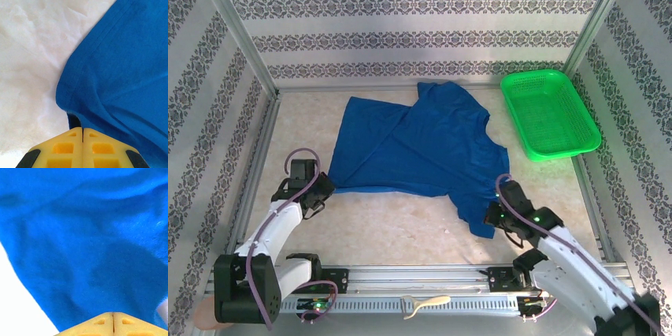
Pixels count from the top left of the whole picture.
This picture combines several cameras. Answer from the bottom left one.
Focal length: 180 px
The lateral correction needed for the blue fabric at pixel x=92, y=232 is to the left.
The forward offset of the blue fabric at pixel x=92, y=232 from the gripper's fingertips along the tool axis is 3.0 inches.
